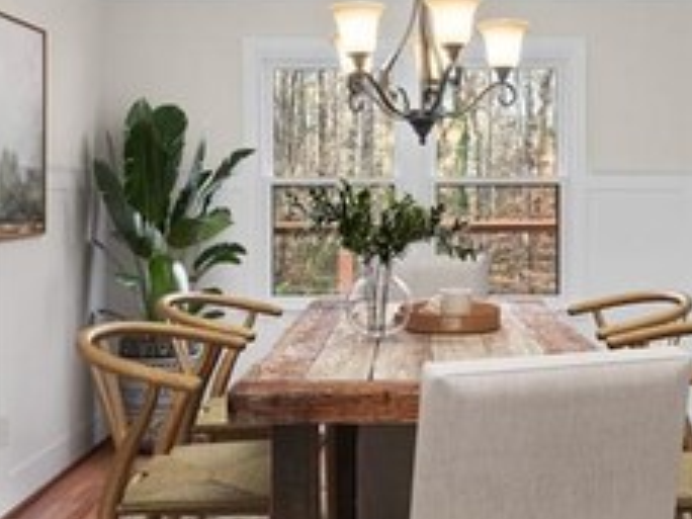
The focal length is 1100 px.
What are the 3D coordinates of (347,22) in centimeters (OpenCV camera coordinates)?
(1, -69, 318)

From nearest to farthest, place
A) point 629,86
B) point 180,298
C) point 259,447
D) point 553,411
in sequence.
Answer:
point 553,411 → point 259,447 → point 180,298 → point 629,86

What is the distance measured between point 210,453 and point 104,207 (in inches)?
110

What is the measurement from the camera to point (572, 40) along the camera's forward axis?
5.52m

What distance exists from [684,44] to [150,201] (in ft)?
9.14

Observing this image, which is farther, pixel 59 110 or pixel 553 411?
pixel 59 110

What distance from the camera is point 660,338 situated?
3267 millimetres

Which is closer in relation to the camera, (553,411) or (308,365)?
(553,411)

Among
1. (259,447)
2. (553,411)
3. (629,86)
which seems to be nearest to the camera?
(553,411)

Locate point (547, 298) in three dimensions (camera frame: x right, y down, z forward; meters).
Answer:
(1.07, 0.21, 5.68)

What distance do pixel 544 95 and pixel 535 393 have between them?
4.09m

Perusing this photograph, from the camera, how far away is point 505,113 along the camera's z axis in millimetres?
5738

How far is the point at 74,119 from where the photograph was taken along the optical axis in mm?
5233

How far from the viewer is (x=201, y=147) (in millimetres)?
5646

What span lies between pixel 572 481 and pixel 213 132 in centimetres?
409

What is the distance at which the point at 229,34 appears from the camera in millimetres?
5662

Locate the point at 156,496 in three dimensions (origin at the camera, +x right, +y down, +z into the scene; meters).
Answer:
(-0.45, 0.58, 2.81)

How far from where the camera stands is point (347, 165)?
5776 mm

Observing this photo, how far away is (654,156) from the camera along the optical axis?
217 inches

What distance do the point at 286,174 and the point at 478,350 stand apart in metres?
3.08

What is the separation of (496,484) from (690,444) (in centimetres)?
157

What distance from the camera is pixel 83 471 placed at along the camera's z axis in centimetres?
512

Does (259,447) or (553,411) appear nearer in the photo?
(553,411)
